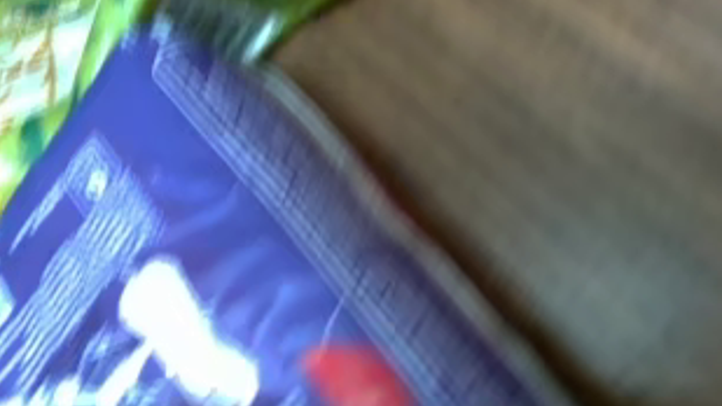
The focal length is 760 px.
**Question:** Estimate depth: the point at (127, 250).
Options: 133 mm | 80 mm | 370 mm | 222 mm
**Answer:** 133 mm

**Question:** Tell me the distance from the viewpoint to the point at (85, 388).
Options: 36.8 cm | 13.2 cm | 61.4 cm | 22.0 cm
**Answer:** 13.2 cm

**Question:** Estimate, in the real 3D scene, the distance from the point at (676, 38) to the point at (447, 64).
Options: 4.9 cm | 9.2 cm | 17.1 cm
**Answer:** 4.9 cm

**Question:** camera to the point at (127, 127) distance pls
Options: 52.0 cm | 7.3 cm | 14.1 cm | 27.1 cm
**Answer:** 14.1 cm

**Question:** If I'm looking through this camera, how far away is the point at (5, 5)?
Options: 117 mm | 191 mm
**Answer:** 191 mm

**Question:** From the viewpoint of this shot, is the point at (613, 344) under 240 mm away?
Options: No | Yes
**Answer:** Yes

